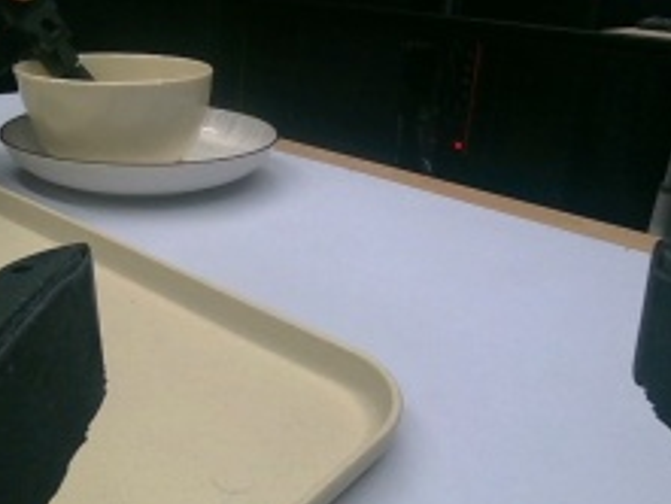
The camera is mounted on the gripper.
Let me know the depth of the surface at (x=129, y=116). 388 millimeters
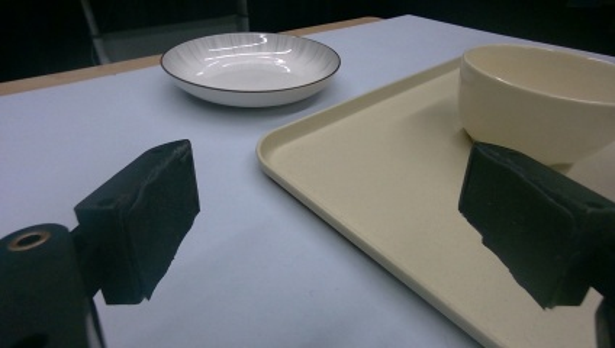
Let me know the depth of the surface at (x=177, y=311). 142 millimeters
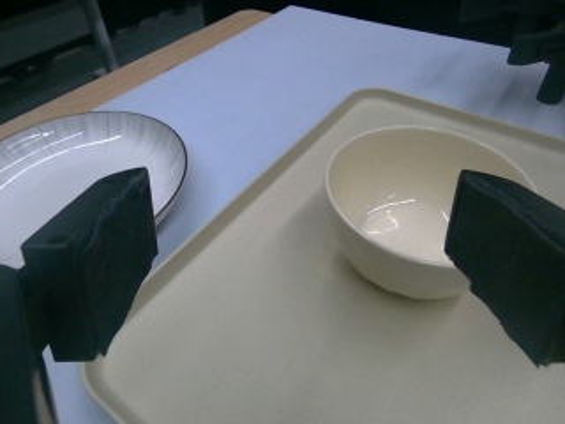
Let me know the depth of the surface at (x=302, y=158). 348 millimeters
